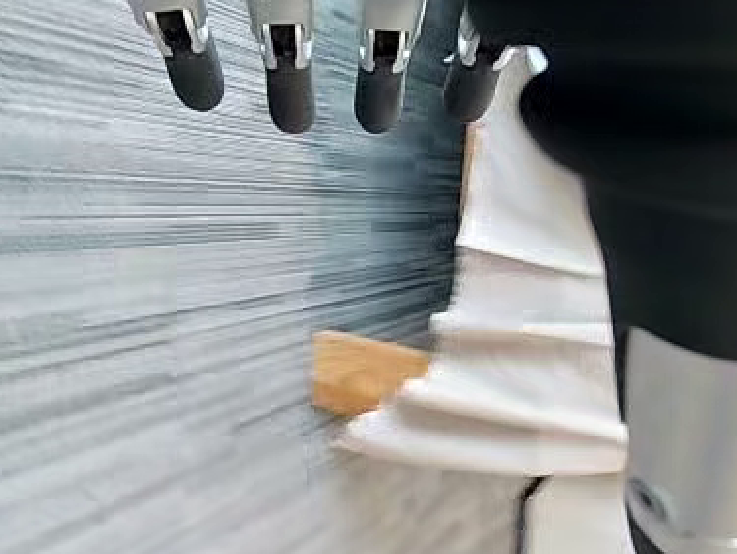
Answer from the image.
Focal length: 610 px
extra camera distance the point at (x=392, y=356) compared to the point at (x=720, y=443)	84.9 cm
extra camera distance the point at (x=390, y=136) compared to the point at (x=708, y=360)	95.6 cm
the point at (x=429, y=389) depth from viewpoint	84.7 cm
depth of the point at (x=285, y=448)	96.5 cm
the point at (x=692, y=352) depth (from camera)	8.0 cm
